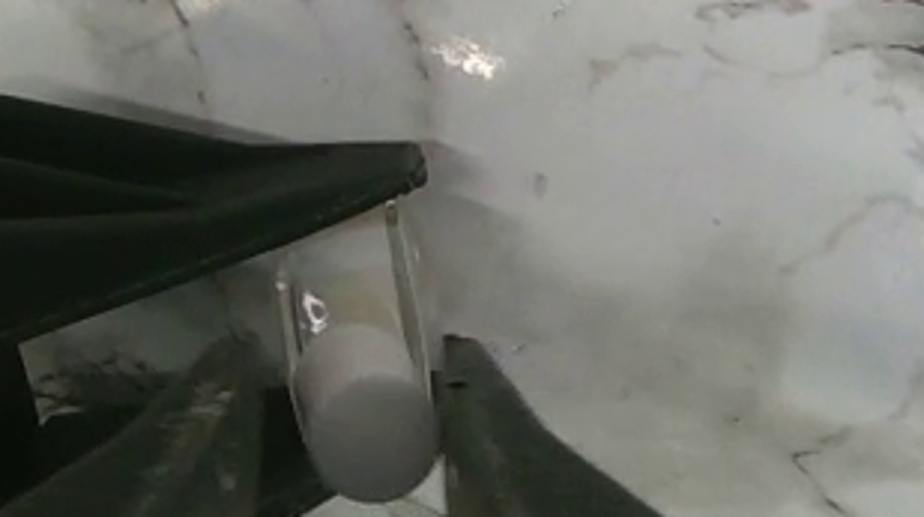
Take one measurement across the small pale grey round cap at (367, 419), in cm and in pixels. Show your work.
Physical size ≈ 2.1 cm
Opposite edges: (344, 327), (388, 501)
Apparent size = √((388 − 344)² + (501 − 327)²) = 179 px
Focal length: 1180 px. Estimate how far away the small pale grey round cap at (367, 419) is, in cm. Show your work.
Distance from the camera = focal length × physical size ÷ apparent size = 1180 × 2.1 ÷ 179 = 13.8 cm
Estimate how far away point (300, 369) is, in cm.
14.4
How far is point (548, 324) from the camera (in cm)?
20.1
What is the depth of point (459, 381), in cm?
12.4
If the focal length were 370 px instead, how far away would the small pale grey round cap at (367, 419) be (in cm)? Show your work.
Distance from the camera = focal length × physical size ÷ apparent size = 370 × 2.1 ÷ 179 = 4.3 cm
